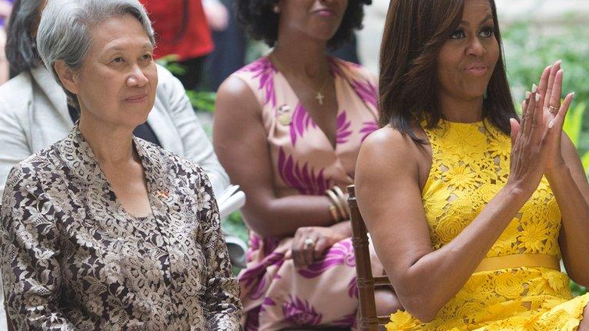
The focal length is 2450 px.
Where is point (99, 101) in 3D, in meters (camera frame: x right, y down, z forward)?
(-0.47, -0.15, 5.85)

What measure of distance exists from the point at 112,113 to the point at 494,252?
109 centimetres

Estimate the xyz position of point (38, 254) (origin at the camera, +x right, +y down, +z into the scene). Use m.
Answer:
(-0.57, 0.20, 5.50)

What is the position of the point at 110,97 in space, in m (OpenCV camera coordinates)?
(-0.44, -0.16, 5.83)

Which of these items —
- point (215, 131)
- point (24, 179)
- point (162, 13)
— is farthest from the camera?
point (162, 13)

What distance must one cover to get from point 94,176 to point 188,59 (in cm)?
583

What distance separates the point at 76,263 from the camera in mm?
5600

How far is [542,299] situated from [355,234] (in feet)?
2.38

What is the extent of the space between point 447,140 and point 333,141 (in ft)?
6.16

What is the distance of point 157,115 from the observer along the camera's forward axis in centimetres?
756

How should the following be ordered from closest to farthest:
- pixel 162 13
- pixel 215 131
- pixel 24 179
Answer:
pixel 24 179
pixel 215 131
pixel 162 13

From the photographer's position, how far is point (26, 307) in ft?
18.1

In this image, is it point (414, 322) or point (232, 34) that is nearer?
point (414, 322)

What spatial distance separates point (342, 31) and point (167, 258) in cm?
332

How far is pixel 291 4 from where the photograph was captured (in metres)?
8.56

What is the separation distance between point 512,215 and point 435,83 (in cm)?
78

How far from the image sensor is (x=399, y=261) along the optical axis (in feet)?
20.0

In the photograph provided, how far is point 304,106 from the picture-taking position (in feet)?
27.6

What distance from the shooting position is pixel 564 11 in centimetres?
1754

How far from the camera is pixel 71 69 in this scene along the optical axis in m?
5.89

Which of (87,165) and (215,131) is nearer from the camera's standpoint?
(87,165)

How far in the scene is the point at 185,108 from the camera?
7.78 metres

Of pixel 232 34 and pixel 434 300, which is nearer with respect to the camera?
pixel 434 300
